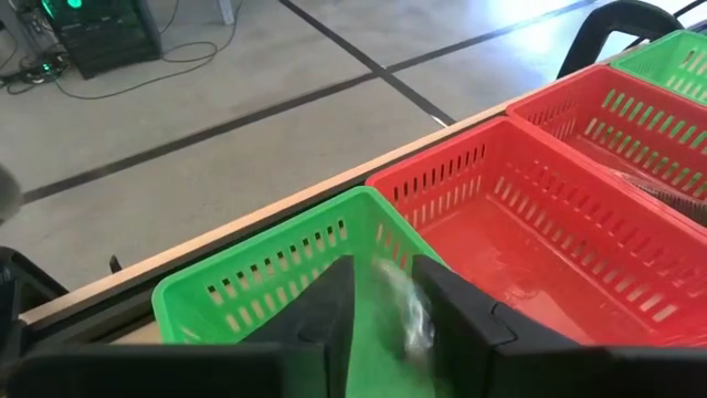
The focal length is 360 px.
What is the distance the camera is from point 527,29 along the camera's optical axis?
7.974ft

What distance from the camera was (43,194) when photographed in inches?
56.80

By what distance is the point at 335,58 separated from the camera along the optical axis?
2184mm

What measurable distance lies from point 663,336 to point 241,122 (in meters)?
1.79

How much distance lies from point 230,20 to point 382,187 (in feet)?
9.17

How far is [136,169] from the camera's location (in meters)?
1.53

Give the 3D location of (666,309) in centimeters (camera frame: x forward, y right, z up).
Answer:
(18.1, 15.9, -5.5)

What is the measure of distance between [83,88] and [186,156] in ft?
3.22

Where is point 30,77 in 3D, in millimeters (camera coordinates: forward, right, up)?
(2035, -1868, 715)

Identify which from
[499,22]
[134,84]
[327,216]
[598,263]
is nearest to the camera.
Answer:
[327,216]

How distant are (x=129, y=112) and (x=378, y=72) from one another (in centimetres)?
134.8

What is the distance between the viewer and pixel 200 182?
1.47 meters

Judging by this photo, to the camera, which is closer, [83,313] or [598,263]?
[83,313]

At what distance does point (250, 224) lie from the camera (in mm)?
226

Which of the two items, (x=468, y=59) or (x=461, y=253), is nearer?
(x=461, y=253)

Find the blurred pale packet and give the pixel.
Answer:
(408, 315)

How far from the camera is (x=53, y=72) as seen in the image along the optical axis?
2.08 m

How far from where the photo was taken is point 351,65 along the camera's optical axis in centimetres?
211.9
